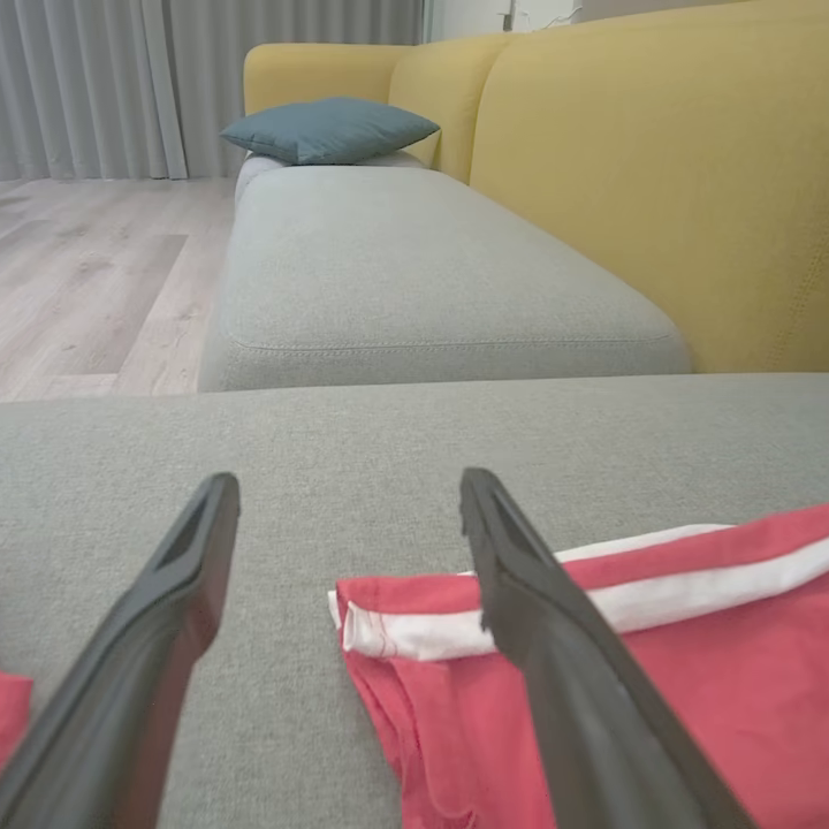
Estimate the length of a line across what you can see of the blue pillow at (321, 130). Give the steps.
True size ≈ 65.5 cm
Opposite edges: (223, 130), (436, 130)
Apparent size = 436 - 223 = 213 px
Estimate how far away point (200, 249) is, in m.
2.120
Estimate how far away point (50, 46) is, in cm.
300.9
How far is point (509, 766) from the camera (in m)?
0.177
